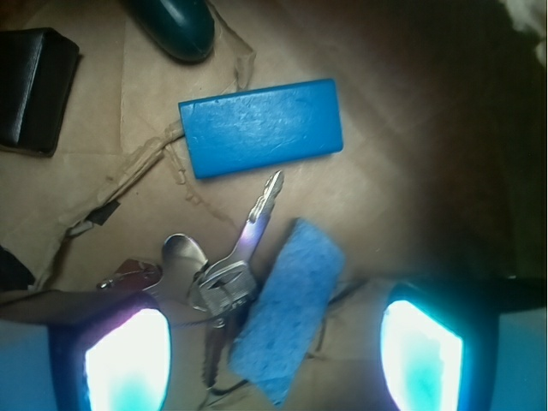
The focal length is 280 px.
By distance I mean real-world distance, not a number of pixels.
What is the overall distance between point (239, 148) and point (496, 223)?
0.131 metres

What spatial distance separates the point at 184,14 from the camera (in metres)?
0.101

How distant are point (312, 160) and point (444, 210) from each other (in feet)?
0.221

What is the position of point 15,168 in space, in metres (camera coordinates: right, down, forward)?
(-0.107, -0.018, 0.115)

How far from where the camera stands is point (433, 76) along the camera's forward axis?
123 mm

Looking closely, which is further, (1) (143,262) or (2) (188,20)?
(1) (143,262)

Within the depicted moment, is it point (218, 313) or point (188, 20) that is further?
point (218, 313)

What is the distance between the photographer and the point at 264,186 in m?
0.126

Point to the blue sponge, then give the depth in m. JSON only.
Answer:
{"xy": [286, 321], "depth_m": 0.108}

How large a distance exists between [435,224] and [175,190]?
0.121 m

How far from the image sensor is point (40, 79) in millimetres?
98

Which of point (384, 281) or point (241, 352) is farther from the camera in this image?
point (384, 281)

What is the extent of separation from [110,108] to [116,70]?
16 mm

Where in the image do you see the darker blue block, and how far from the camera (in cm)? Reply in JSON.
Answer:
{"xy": [261, 128], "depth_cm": 10.9}

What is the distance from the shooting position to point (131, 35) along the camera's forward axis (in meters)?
0.115

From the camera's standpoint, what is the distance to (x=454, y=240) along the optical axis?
13.1 cm

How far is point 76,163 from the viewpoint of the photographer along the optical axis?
4.61 inches

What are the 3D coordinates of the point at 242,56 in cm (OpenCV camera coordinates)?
(-0.8, -6.6, 11.9)

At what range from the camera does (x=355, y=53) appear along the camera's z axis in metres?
0.120
